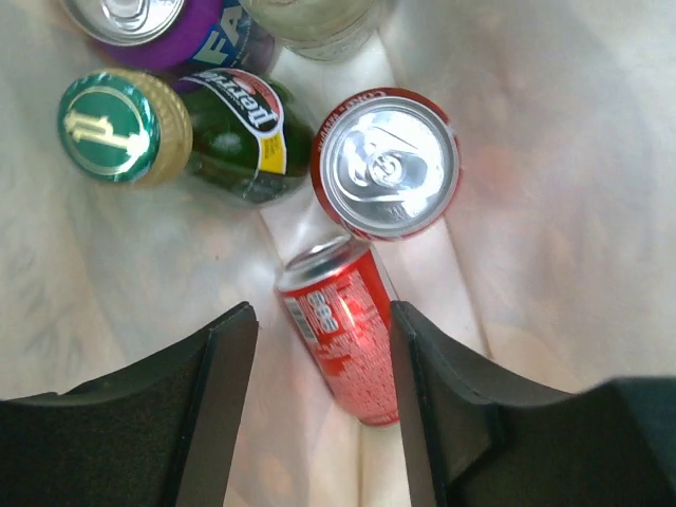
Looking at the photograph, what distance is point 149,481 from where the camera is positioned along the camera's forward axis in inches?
2.67

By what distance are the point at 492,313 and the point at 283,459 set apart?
6.32 inches

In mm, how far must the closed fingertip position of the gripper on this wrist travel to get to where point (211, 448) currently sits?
62

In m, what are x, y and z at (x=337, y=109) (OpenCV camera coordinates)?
(-0.002, -0.059, 0.162)

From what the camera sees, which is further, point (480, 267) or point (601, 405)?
point (480, 267)

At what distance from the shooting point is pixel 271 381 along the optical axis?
226mm

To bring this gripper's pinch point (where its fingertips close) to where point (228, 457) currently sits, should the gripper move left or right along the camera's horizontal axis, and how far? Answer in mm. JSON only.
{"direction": "left", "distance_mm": 24}

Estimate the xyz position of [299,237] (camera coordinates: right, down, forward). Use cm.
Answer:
(-2.9, -1.5, 28.5)

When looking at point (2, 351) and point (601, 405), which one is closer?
point (601, 405)

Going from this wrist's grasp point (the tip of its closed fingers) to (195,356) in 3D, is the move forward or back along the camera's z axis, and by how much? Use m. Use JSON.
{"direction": "back", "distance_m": 0.057}

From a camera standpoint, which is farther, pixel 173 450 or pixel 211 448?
pixel 211 448

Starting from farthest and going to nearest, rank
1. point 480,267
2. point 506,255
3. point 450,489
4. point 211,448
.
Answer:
point 480,267
point 506,255
point 211,448
point 450,489

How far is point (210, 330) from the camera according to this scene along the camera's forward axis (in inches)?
4.37

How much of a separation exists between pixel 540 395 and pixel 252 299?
0.193 meters

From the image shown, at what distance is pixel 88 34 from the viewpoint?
164mm

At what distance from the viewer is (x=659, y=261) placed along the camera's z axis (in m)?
0.140

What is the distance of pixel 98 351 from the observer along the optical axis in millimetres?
133

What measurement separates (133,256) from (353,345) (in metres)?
0.126

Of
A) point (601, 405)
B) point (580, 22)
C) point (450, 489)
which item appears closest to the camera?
point (601, 405)

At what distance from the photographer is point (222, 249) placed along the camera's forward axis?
0.231 m

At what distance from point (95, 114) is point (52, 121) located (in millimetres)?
60

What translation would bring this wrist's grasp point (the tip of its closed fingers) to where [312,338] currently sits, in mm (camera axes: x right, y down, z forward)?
(-10, 28, 96)

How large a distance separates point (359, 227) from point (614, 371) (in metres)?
0.123

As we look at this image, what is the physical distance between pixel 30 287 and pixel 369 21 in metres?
0.188

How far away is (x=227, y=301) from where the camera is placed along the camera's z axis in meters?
0.219

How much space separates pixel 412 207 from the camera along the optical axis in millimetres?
168

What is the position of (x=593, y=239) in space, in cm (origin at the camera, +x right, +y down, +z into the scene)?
(10.3, -0.8, 16.8)
